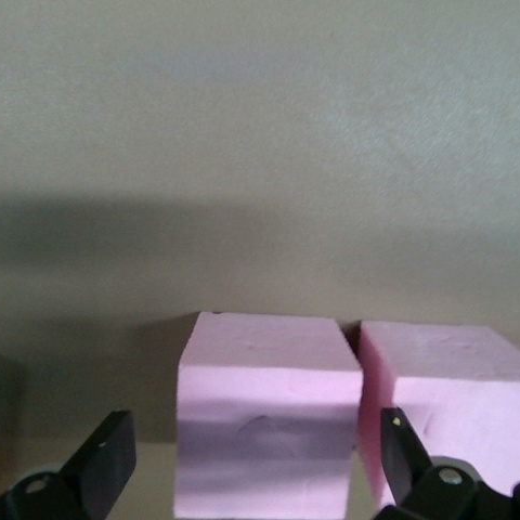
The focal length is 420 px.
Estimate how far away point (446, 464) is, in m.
0.113
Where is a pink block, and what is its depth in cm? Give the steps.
Location: (270, 384)
Edge pixels: (177, 414), (355, 421)
Span in pixels = √((355 - 177)² + (421 - 414)²) = 178 px
Real span ≈ 6.2 cm
Depth = focal length × real span / span in pixels = 420 × 6.2 / 178 = 14.6 cm
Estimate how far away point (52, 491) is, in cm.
10.0
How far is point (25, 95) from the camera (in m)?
0.174
